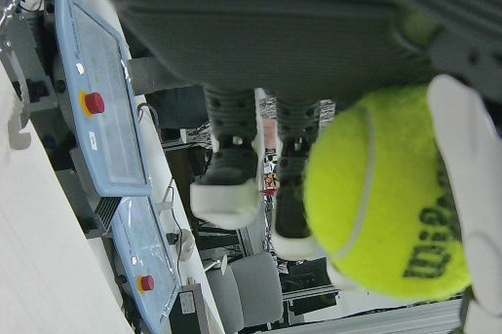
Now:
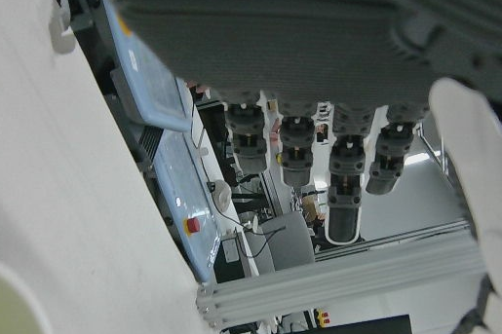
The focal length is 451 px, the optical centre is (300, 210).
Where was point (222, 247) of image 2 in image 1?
[179, 300]
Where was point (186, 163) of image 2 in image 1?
[147, 219]
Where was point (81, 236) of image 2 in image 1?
[20, 320]
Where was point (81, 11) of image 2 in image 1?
[47, 93]
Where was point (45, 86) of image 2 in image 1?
out of view
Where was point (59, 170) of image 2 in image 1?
[4, 260]
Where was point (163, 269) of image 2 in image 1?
out of view
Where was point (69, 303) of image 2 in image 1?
out of view
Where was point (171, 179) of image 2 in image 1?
[128, 239]
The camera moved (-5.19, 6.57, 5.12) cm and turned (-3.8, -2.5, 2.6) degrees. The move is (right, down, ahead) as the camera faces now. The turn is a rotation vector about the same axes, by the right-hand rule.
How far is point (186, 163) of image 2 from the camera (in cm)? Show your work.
Match in image 1: (147, 219)
Lens distortion: small
Corrected for the turn = (147, 219) rotated by (3.8, 2.5, -2.6) degrees = (168, 196)
Shift in y = 196 - 163 = 33 px
Pixels from centre = 196 - 210 = -14 px
Depth = (focal length · move down - pixels from centre · move ahead) / shift = (451 · 6.57 - (-14) · 5.12) / 33 = (2963.07 - (-71.68)) / 33 = 3034.75 / 33 = 92.0 cm
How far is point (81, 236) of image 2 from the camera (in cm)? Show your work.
Match in image 1: (20, 320)
Lens distortion: small
Corrected for the turn = (20, 320) rotated by (3.8, 2.5, -2.6) degrees = (55, 298)
Shift in y = 298 - 236 = 62 px
Pixels from centre = 298 - 210 = 88 px
Depth = (focal length · move down - pixels from centre · move ahead) / shift = (451 · 6.57 - 88 · 5.12) / 62 = (2963.07 - 450.56) / 62 = 2512.51 / 62 = 40.5 cm
